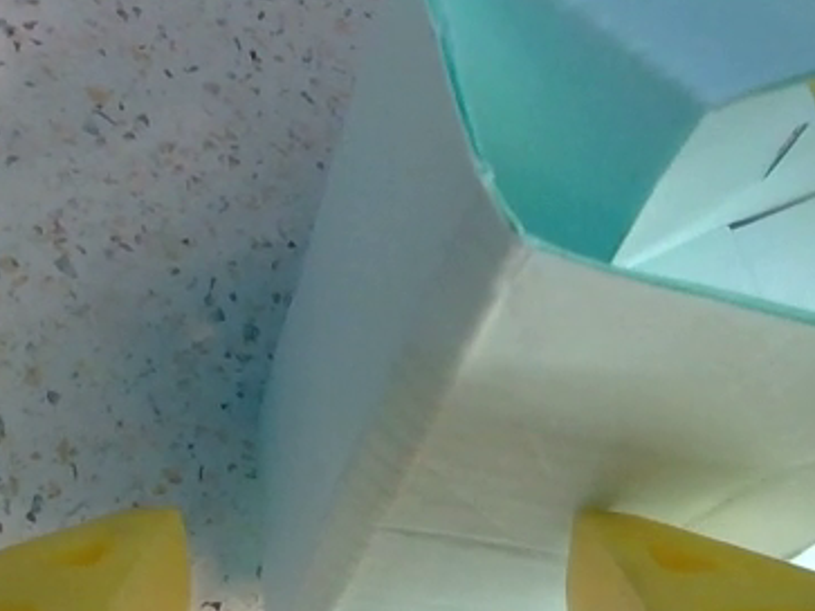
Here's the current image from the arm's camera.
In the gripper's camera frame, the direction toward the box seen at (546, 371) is up.
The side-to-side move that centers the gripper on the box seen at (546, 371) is 1.4 cm to the right.
